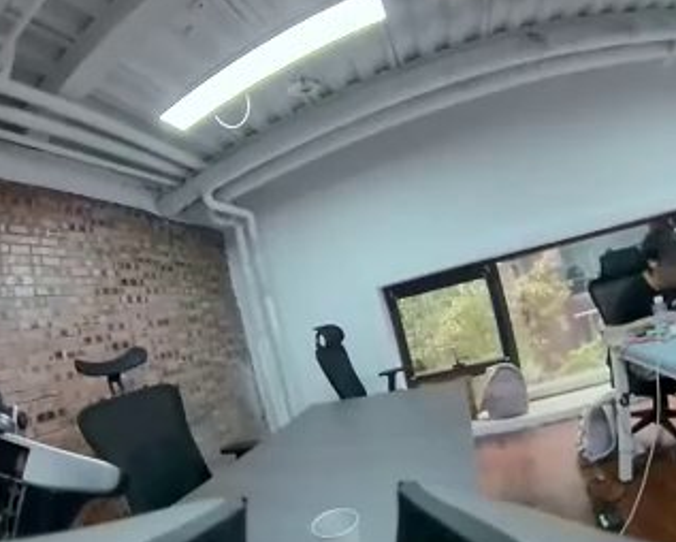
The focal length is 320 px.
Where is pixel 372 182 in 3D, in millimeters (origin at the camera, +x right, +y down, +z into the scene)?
(273, -712, 2567)

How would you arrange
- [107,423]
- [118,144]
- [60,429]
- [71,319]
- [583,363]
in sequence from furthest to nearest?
[583,363] > [118,144] > [71,319] > [60,429] > [107,423]

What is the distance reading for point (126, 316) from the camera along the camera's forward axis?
1.732 metres

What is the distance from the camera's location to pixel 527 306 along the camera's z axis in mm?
2295

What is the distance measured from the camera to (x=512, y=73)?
181.2 cm

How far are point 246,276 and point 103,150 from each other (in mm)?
1389

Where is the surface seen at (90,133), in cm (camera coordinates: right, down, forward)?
(-137.8, -83.2, 151.2)

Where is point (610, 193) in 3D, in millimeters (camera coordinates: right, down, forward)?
(2056, -658, 2041)

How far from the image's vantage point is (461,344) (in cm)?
243.5

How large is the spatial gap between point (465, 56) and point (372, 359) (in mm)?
2204

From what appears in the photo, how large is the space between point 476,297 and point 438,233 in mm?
591

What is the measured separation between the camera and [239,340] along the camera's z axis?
106.28 inches

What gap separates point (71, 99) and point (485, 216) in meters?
2.684

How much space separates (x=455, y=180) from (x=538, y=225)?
0.703m

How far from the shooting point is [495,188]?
230.0 cm

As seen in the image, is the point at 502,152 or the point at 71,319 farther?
the point at 502,152

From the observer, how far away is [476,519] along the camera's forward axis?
6.1cm

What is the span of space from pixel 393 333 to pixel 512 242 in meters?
1.148

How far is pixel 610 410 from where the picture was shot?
1277mm

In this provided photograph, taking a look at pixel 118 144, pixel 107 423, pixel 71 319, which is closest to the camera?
pixel 107 423

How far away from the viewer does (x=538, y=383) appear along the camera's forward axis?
2.225 m

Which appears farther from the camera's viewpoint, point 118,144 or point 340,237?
point 340,237
